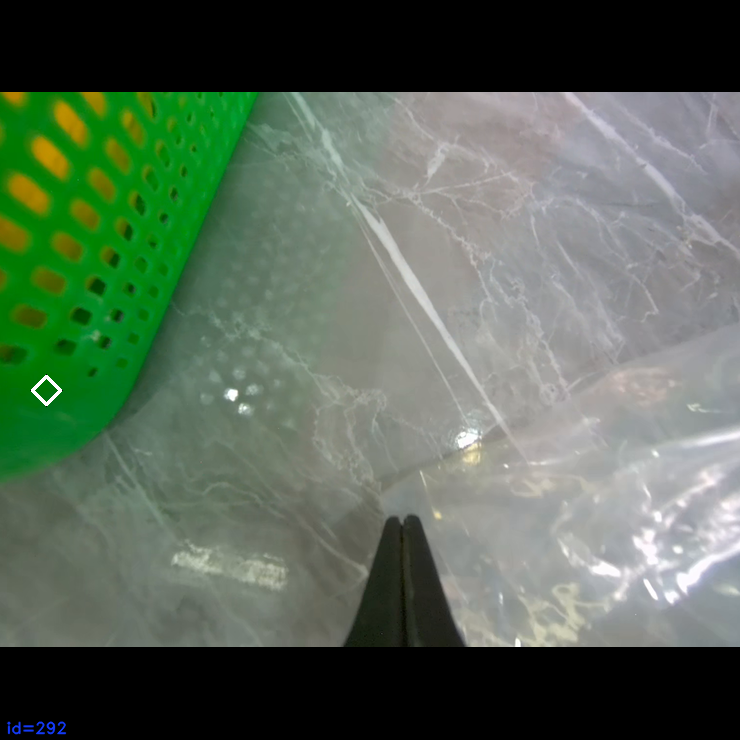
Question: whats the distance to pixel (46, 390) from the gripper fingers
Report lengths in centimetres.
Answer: 9.7 centimeters

